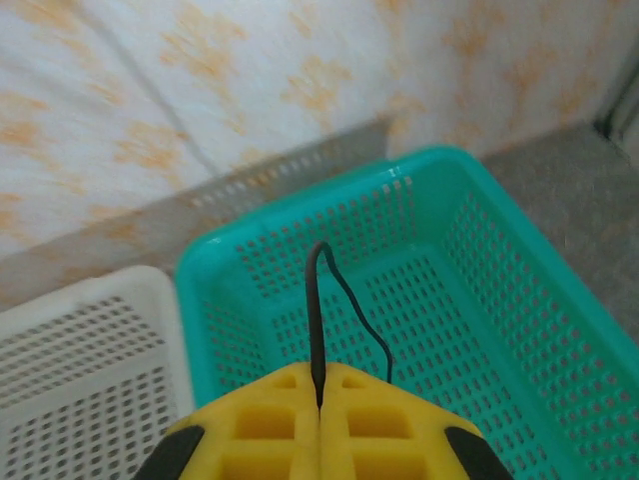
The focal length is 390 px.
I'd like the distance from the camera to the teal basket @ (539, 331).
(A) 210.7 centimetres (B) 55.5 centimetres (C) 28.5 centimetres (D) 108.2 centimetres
C
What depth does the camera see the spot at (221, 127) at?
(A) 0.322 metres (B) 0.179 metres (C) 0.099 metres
A
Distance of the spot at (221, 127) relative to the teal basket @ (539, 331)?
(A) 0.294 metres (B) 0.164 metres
A
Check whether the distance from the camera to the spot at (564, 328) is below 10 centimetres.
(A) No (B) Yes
A
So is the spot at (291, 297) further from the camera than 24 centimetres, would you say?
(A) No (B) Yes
B
